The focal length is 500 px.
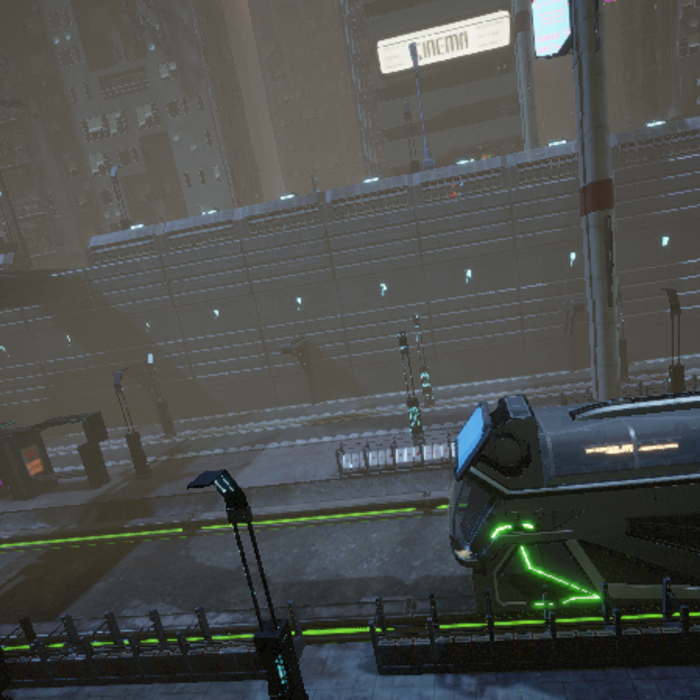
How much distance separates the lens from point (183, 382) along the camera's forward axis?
38.5 meters

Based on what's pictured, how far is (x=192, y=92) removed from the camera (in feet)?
162

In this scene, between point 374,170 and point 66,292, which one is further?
point 374,170

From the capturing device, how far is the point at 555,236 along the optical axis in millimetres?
31302

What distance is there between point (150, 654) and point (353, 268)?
26.8 m

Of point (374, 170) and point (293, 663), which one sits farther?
point (374, 170)

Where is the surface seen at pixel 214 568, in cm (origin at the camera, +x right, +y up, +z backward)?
(-486, -798, -1780)

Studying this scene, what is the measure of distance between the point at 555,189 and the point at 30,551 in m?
33.7

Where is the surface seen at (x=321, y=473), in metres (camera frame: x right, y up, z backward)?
(-1.19, -5.65, -22.20)

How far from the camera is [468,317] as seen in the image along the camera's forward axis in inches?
1307

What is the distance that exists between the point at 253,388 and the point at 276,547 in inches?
794

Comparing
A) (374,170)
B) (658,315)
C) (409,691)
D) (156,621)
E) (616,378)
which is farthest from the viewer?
(374,170)

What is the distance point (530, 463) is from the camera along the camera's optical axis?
10.0 meters

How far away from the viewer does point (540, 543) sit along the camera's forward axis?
10.4 meters

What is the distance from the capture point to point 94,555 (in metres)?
20.8

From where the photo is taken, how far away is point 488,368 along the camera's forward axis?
33657mm

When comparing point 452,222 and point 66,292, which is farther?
point 66,292

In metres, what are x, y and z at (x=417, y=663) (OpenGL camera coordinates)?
(1.39, -6.50, -9.57)

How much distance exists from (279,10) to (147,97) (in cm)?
3123

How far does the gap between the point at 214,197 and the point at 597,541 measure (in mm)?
48049

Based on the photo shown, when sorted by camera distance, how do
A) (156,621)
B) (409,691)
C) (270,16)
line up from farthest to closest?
(270,16) → (156,621) → (409,691)

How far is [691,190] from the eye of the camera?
29.3 meters

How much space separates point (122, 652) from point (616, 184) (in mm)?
33309
